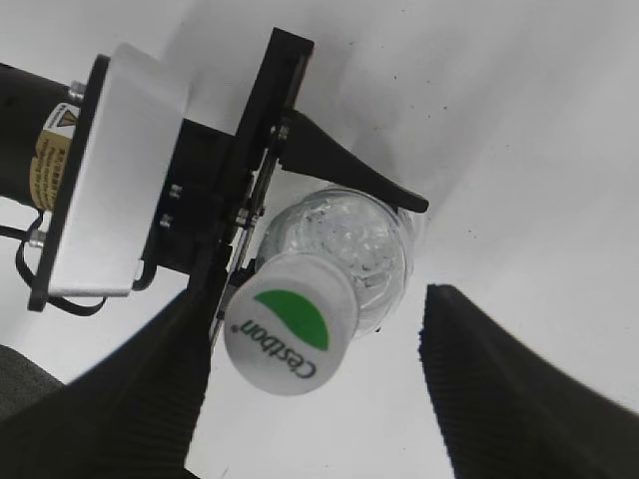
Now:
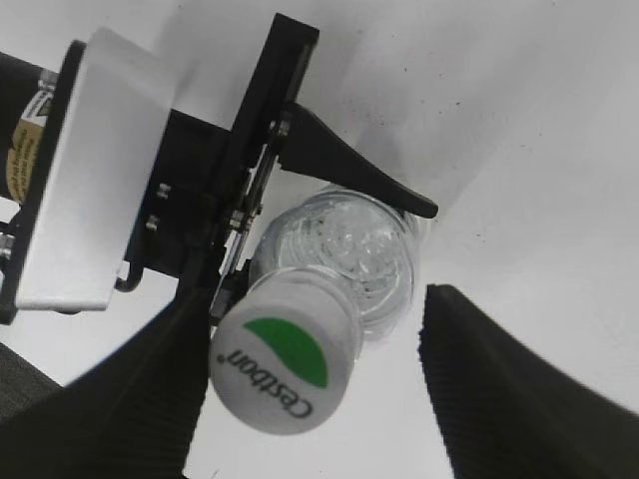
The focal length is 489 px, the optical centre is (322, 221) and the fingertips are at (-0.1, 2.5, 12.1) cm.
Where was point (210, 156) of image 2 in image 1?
[216, 159]
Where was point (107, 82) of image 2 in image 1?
[129, 92]
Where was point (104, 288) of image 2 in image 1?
[128, 275]
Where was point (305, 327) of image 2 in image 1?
[309, 298]
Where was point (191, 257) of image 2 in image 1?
[201, 253]
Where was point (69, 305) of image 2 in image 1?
[96, 291]
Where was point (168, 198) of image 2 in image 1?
[179, 197]
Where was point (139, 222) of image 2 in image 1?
[155, 219]
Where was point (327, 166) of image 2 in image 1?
[325, 166]
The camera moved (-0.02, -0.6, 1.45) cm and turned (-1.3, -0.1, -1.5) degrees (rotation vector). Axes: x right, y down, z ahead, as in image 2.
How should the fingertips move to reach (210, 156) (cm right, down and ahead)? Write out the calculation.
Same point in image 1: (216, 159)
Lens distortion: small
Corrected for the turn = (216, 159) rotated by (1.3, 0.1, 1.5) degrees = (218, 145)
Disparity in y = 145 - 156 = -11 px
Pixels from centre = 145 - 221 = -76 px
Depth = (focal length × move down - pixels from centre × move ahead) / disparity = (489 × (-0.6) - (-76) × 1.45) / (-11) = (-293.4 - (-110.2)) / (-11) = -183.2 / (-11) = 16.7 cm
Right of the camera = (x - centre x) × depth / focal length = (210 - 322) × 16.7 / 489 = -3.8 cm
Down from the camera = (y - centre y) × depth / focal length = (156 - 221) × 16.7 / 489 = -2.2 cm
Offset = (right, down, depth) - fingertips = (-3.8, -2.2, 16.7) - (-0.1, 2.5, 12.1) = (-3.7, -4.7, 4.6) cm
Between the fingers? no
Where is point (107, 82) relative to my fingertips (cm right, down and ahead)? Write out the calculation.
Same point in image 1: (129, 92)
Lens distortion: small
Corrected for the turn = (129, 92) rotated by (1.3, 0.1, 1.5) degrees = (132, 75)
Disparity in x = 132 - 107 = 25 px
Pixels from centre = 132 - 322 = -190 px
Depth = (focal length × move right - pixels from centre × move ahead) / disparity = (489 × (-0.02) - (-190) × 1.45) / 25 = (-9.78 - (-275.5)) / 25 = 265.72 / 25 = 10.6 cm
Right of the camera = (x - centre x) × depth / focal length = (107 - 322) × 10.6 / 489 = -4.7 cm
Down from the camera = (y - centre y) × depth / focal length = (82 - 221) × 10.6 / 489 = -3.0 cm
Offset = (right, down, depth) - fingertips = (-4.7, -3.0, 10.6) - (-0.1, 2.5, 12.1) = (-4.6, -5.5, -1.5) cm
Between the fingers? no
